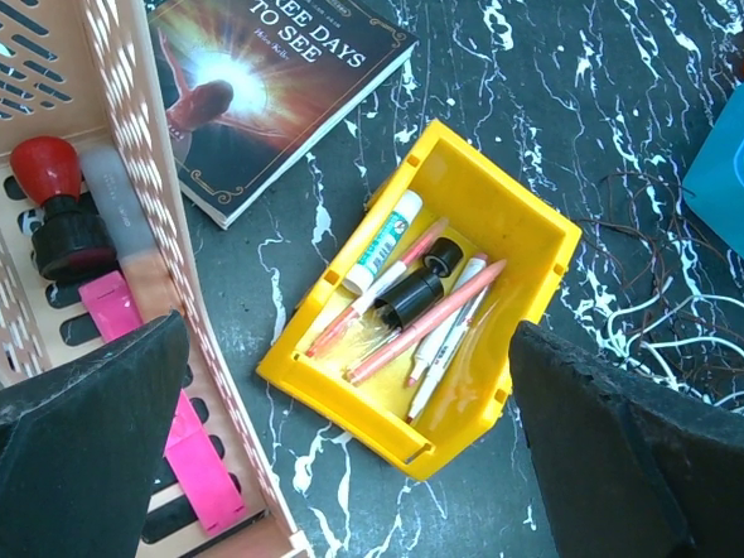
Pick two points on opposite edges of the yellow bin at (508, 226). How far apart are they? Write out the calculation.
True size: about 18.1 cm
Edges: (350, 431), (520, 185)
Apparent size = sqrt((520 - 350)^2 + (431 - 185)^2) = 299 px
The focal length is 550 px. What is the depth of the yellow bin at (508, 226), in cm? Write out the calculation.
Distance from the camera = focal length * true size / apparent size = 550 * 18.1 / 299 = 33.3 cm
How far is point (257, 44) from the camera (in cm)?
38.8
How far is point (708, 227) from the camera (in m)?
0.483
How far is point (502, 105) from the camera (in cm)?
45.2
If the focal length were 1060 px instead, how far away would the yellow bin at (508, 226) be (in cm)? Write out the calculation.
Distance from the camera = focal length * true size / apparent size = 1060 * 18.1 / 299 = 64.2 cm
